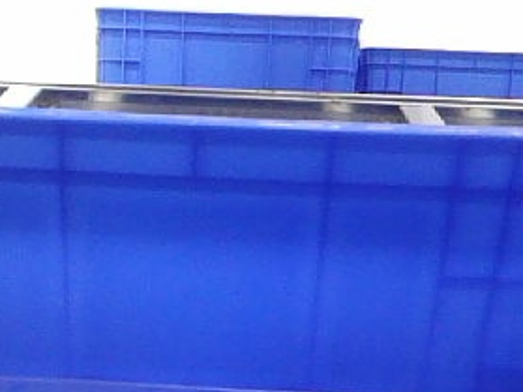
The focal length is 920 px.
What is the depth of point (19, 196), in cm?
48.9
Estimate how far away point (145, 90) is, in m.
1.160
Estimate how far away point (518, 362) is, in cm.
51.4
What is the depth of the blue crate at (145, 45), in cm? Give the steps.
Actual span: about 42.0 cm
Edges: (98, 45), (357, 55)
Span in pixels = sqrt((357 - 98)^2 + (55 - 45)^2) = 259 px
Distance = focal length * actual span / span in pixels = 920 * 42.0 / 259 = 149.2 cm
